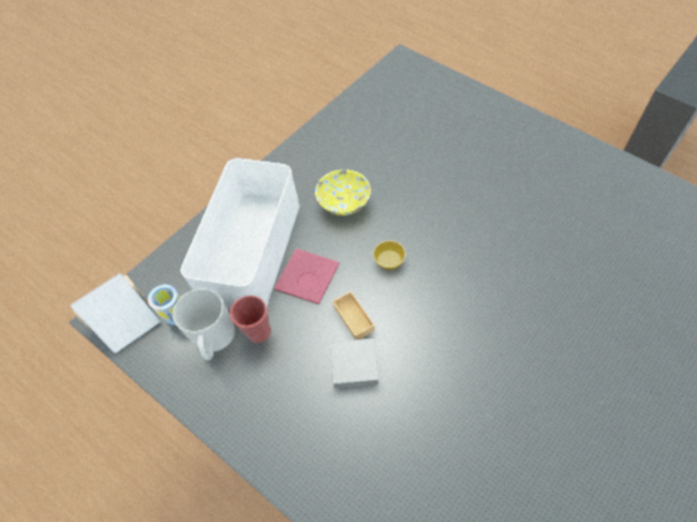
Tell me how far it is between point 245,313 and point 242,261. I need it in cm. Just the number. 16
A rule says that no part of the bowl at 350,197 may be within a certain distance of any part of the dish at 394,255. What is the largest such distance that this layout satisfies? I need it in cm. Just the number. 10
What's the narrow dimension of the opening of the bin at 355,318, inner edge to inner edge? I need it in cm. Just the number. 4
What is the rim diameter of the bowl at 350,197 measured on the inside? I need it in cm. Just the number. 12
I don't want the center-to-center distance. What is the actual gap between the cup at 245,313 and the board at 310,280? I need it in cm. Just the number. 7
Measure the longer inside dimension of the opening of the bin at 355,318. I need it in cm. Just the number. 9
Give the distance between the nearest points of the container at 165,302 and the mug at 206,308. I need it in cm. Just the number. 2
